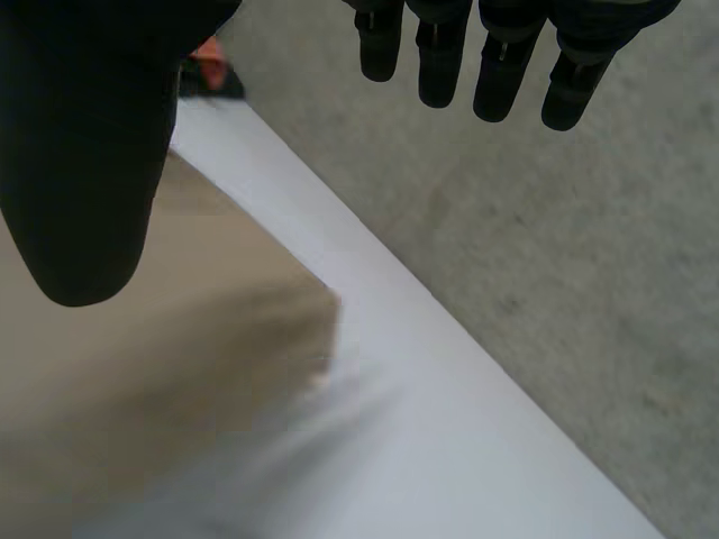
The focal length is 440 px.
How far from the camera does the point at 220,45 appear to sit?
0.900 metres

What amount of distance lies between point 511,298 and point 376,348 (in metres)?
0.293

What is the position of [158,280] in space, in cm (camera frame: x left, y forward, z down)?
(13.0, 29.3, 1.0)

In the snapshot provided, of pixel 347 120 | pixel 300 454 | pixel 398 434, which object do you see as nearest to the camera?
pixel 300 454

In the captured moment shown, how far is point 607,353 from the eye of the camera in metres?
0.571

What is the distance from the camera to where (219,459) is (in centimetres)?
22.2

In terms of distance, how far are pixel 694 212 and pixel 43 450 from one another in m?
0.651

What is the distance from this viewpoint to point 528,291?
2.026ft

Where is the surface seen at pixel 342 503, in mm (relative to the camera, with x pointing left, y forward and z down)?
(8, 250, 135)

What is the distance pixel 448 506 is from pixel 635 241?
1.408 ft

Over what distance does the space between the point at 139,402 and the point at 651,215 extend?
0.592 metres

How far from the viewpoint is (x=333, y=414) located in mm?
303

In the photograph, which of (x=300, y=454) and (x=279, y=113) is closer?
(x=300, y=454)

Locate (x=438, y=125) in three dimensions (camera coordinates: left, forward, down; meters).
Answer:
(-0.128, 0.679, -0.216)

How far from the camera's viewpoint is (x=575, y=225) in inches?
23.16

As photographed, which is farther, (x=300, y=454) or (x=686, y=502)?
(x=686, y=502)

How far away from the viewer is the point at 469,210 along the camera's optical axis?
658 millimetres

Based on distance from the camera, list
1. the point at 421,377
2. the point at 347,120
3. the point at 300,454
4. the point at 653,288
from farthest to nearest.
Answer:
the point at 347,120 > the point at 653,288 > the point at 421,377 > the point at 300,454

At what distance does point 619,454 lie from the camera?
0.565 m

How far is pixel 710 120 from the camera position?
518mm

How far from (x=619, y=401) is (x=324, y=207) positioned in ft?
1.566

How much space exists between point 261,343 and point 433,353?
248 mm

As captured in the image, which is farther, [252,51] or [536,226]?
[252,51]
